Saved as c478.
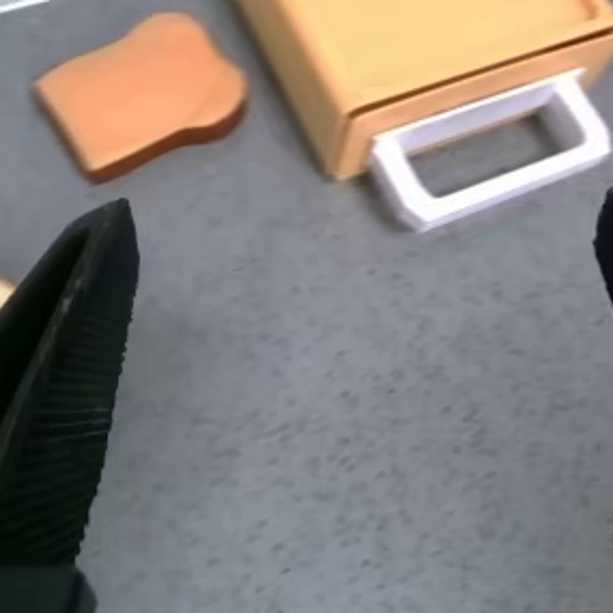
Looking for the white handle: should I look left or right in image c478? Right
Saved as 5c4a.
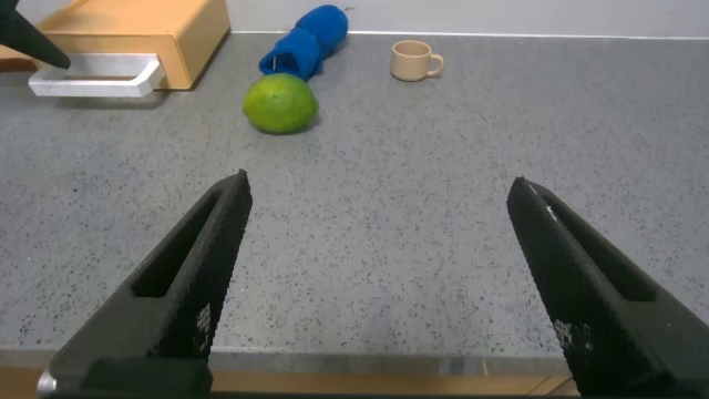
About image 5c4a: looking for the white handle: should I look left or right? Left
